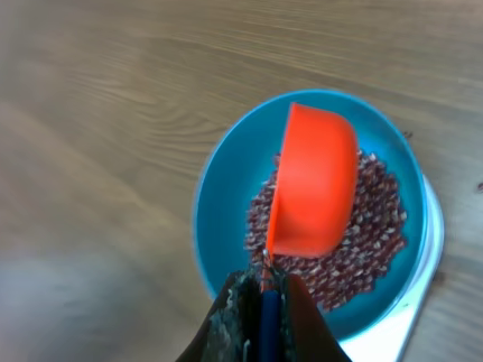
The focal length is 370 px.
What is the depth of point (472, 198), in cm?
28.1
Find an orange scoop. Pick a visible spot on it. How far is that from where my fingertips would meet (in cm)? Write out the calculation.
Where the fingertips would meet: pixel (275, 292), depth ≈ 9.5 cm
Orange scoop: pixel (315, 188), depth ≈ 12.8 cm
Ahead = object depth - fingertip depth = 12.8 - 9.5 = 3.3 cm
Right of the fingertips ≈ 1.4 cm
Down from the fingertips ≈ -2.4 cm
Total distance = √(ahead² + right² + down²) = √(3.3² + 1.4² + (-2.4)²) = 4.3 cm
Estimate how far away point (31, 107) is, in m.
0.660
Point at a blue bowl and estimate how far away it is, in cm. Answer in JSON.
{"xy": [240, 166], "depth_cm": 30.0}
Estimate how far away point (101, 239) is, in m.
0.473
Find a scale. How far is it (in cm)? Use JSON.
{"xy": [377, 345], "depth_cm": 26.5}
